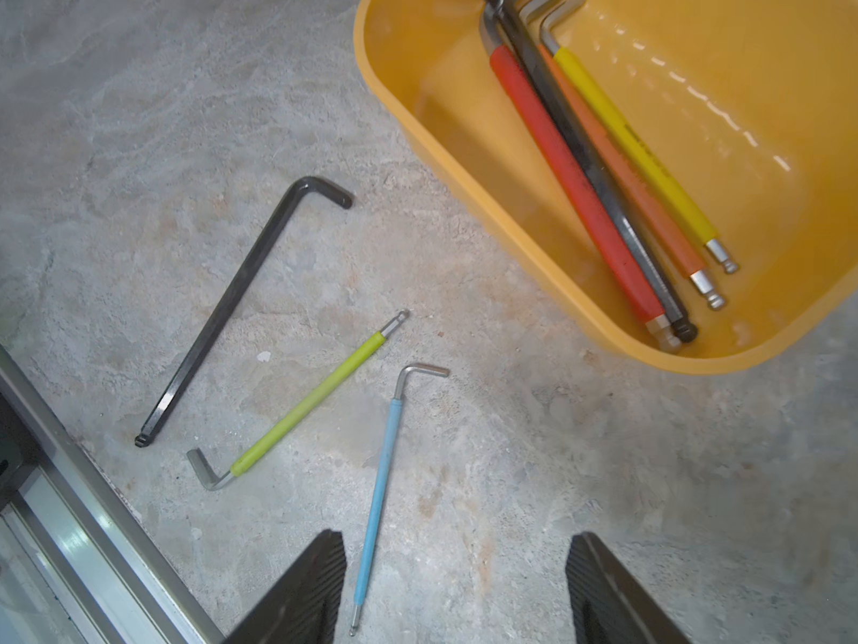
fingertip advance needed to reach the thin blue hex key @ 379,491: 9 centimeters
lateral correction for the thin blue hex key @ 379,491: left
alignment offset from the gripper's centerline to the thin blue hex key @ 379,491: 5 centimeters to the left, 8 centimeters down
